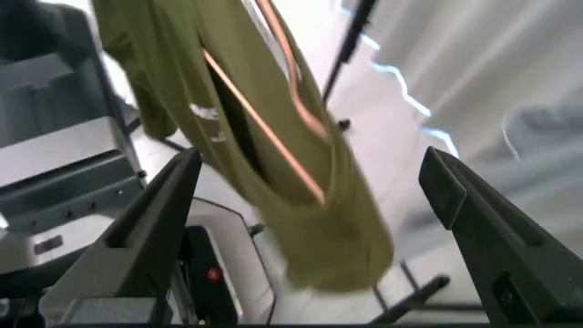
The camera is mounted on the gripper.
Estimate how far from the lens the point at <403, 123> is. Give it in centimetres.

136.8 cm

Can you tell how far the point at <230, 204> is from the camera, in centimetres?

107.2 cm

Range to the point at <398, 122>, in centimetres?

136.7 cm

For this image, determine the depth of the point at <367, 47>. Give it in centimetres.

153.7 cm

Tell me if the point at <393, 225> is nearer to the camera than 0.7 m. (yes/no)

no

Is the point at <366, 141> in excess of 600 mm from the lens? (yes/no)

yes

